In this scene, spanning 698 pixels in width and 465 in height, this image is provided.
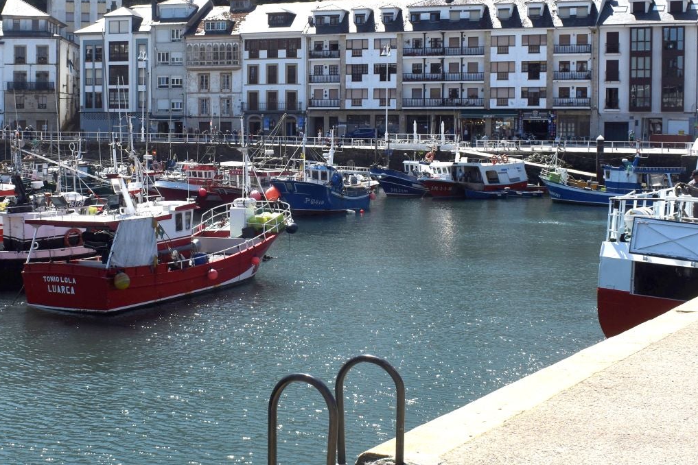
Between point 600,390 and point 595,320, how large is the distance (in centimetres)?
1959

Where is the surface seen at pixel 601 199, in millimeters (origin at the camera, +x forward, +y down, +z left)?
(65582, -2026, -14949)

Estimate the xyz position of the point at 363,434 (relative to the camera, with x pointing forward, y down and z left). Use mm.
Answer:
(19043, 3526, -233)

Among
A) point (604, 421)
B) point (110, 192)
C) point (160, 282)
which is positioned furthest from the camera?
point (110, 192)

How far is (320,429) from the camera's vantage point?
19.4 meters

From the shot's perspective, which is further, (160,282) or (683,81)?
(683,81)

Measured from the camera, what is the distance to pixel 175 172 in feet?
203

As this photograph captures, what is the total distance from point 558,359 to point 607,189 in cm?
4244

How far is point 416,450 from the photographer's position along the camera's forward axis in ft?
29.1

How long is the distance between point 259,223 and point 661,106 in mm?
49068

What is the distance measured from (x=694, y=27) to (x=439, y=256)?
4462 centimetres

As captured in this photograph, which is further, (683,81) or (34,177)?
(683,81)

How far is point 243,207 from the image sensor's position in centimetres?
4276

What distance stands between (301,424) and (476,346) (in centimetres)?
816

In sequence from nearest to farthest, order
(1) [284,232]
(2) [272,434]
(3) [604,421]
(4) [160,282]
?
(2) [272,434] < (3) [604,421] < (4) [160,282] < (1) [284,232]

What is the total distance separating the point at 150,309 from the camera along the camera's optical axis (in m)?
31.4

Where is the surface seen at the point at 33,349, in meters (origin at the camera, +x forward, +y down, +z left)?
(26.20, 2.92, 7.84)

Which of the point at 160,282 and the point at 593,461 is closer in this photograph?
the point at 593,461

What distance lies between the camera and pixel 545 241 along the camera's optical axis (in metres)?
47.8

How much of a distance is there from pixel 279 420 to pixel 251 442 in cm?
86

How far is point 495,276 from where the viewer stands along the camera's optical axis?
37.8 m

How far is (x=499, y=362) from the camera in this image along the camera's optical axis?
982 inches

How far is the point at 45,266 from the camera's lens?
30044 millimetres
